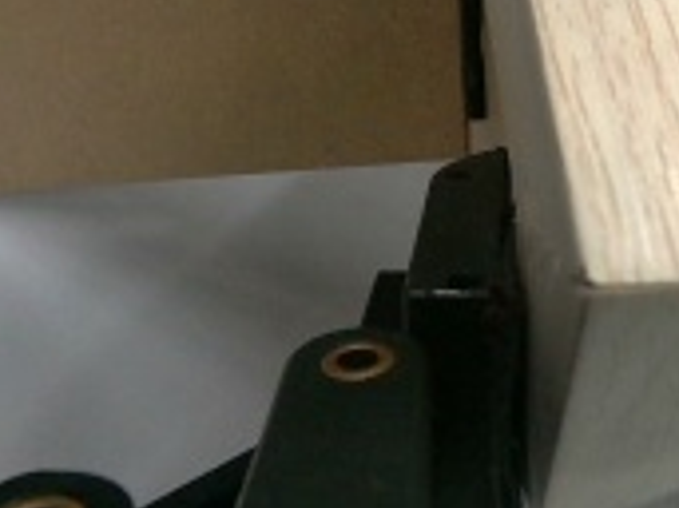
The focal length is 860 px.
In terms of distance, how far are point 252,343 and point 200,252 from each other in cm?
3.2

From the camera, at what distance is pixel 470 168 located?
0.097m

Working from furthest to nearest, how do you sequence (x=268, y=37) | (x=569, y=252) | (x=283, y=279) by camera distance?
(x=283, y=279)
(x=268, y=37)
(x=569, y=252)

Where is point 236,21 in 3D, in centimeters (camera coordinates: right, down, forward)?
(-2.3, -5.4, 20.6)

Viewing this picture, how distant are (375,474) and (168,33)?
0.168m

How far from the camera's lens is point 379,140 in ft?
0.664

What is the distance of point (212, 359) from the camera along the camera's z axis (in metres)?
0.244

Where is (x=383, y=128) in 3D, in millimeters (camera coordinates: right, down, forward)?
(11, -29, 202)

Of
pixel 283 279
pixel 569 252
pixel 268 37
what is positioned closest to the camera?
pixel 569 252

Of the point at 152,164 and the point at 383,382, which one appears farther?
the point at 152,164

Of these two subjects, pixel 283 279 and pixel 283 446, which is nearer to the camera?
pixel 283 446

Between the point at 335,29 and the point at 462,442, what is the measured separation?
0.448ft

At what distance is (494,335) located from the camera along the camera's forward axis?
0.077 meters

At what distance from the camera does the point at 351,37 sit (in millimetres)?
199

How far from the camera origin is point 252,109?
0.687ft

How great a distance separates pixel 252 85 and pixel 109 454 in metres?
0.095

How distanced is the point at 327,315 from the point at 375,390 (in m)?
0.189

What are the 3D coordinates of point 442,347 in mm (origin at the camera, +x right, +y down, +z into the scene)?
(9, 8, 78)

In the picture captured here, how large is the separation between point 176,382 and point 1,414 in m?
0.039

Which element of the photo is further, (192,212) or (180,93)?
(192,212)

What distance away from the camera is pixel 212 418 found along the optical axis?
23.5cm

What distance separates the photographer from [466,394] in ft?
0.263

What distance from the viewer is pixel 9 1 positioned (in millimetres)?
219
